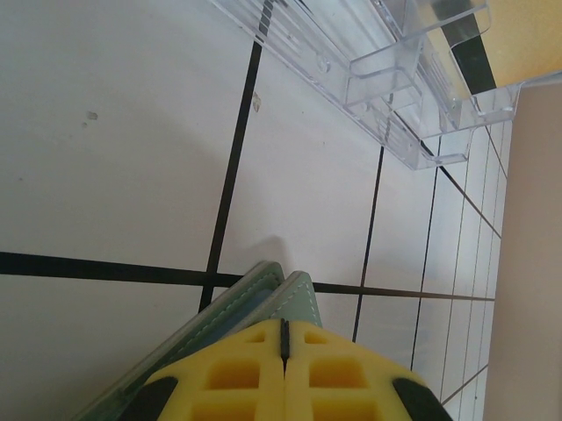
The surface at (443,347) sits 12.3 in from the camera.
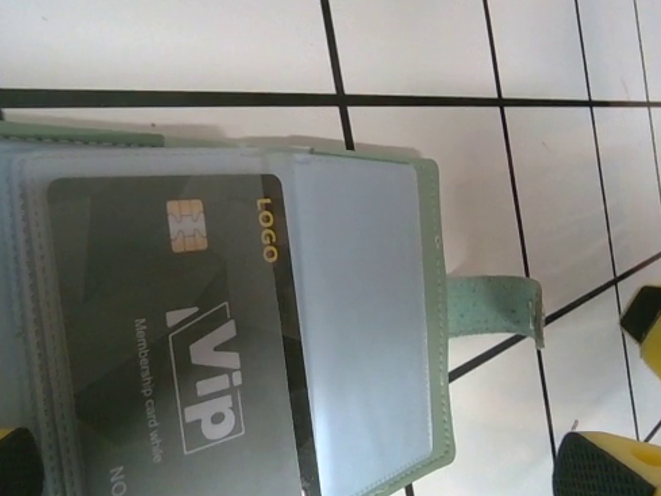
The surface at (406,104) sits 7.5 in from the camera.
